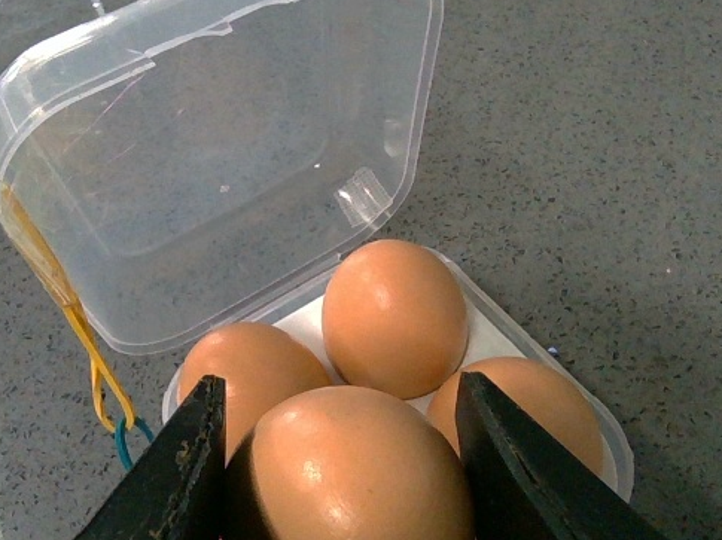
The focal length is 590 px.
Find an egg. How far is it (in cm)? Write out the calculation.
Position in the image: (349, 513)
Endpoints: (227, 498), (469, 498)
Apparent span = 469 − 227 = 242 px
Real span ≈ 3.5 cm
Depth = focal length × real span / apparent span = 590 × 3.5 / 242 = 8.5 cm
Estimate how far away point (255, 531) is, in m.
0.08
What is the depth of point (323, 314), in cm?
17.2
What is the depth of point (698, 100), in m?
0.27
